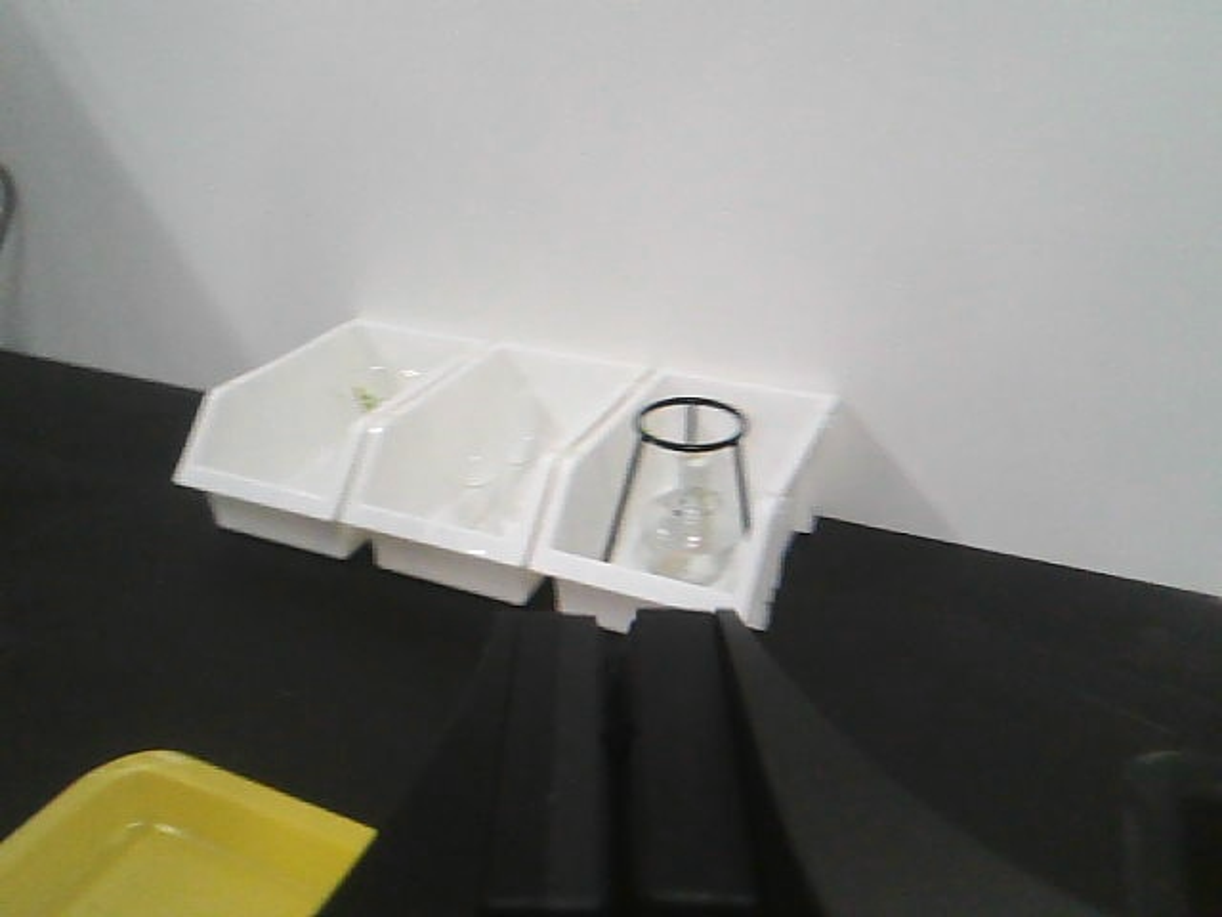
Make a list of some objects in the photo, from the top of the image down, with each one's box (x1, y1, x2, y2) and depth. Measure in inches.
1. white plastic bin: [174, 319, 481, 558]; 32.4 in
2. white plastic bin: [342, 346, 645, 604]; 31.6 in
3. white plastic bin: [531, 374, 836, 630]; 29.3 in
4. yellow plastic tray: [0, 751, 374, 917]; 20.3 in

